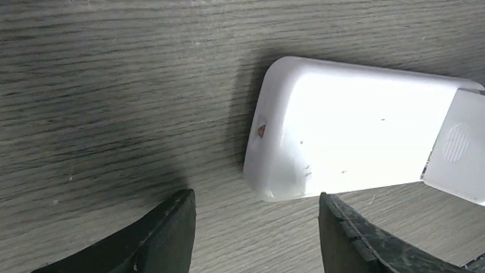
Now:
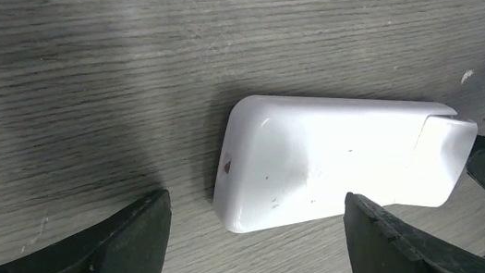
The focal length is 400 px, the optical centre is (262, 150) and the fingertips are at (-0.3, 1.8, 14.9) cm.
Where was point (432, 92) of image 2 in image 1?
[458, 67]
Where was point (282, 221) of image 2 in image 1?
[312, 192]
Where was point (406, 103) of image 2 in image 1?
[435, 76]
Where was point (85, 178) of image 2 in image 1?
[112, 135]
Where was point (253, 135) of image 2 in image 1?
[287, 98]
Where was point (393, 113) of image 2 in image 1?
[424, 84]
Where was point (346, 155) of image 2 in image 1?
[378, 123]
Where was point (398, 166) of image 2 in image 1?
[426, 139]
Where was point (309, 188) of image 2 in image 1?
[341, 157]
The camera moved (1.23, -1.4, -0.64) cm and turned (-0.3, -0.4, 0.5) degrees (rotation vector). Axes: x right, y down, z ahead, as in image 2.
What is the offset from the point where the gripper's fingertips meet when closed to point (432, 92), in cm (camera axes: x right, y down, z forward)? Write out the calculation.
Same point in image 1: (458, 67)
Lens distortion: small
Without the rotation = (458, 67) rotated by (0.3, 0.4, -0.5) degrees = (461, 63)
Parallax in x = 461 - 432 = 29 px
Pixels from centre = 461 - 262 = 199 px
Depth = (focal length × move right - pixels from centre × move ahead) / parallax = (400 × 1.23 - 199 × (-0.64)) / 29 = (492 - (-127.36)) / 29 = 619.36 / 29 = 21.4 cm
Right of the camera = (x - centre x) × depth / focal length = (432 - 262) × 21.4 / 400 = 9.1 cm
Down from the camera = (y - centre y) × depth / focal length = (92 - 150) × 21.4 / 400 = -3.1 cm
Offset = (right, down, depth) - fingertips = (9.1, -3.1, 21.4) - (-0.3, 1.8, 14.9) = (9.4, -4.9, 6.5) cm
Between the fingers? no
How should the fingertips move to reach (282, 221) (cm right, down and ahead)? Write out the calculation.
Same point in image 1: (312, 192)
Lens distortion: small
Without the rotation = (312, 192) rotated by (0.3, 0.4, -0.5) degrees = (315, 189)
Parallax in x = 315 - 282 = 33 px
Pixels from centre = 315 - 262 = 53 px
Depth = (focal length × move right - pixels from centre × move ahead) / parallax = (400 × 1.23 - 53 × (-0.64)) / 33 = (492 - (-33.92)) / 33 = 525.92 / 33 = 15.9 cm
Right of the camera = (x - centre x) × depth / focal length = (282 - 262) × 15.9 / 400 = 0.8 cm
Down from the camera = (y - centre y) × depth / focal length = (221 - 150) × 15.9 / 400 = 2.8 cm
Offset = (right, down, depth) - fingertips = (0.8, 2.8, 15.9) - (-0.3, 1.8, 14.9) = (1.1, 1.0, 1.0) cm
Between the fingers? maybe
